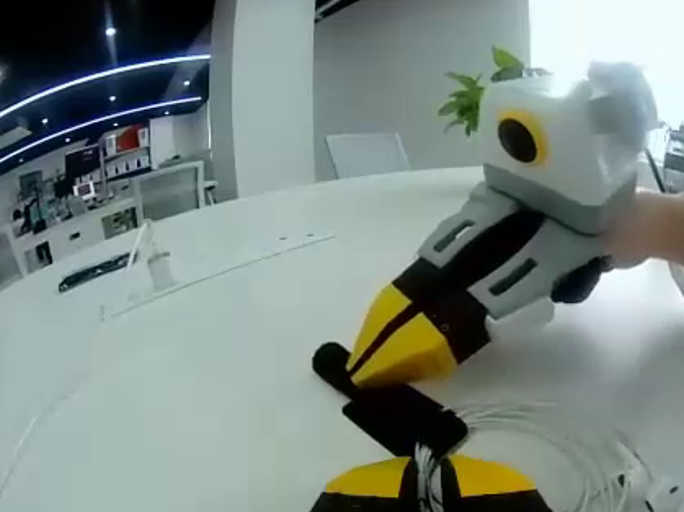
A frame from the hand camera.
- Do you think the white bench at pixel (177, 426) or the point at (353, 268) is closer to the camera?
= white bench at pixel (177, 426)
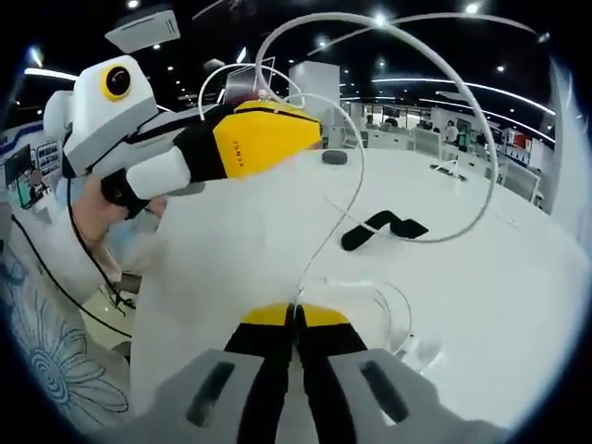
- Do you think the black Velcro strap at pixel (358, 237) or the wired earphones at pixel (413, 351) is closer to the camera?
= wired earphones
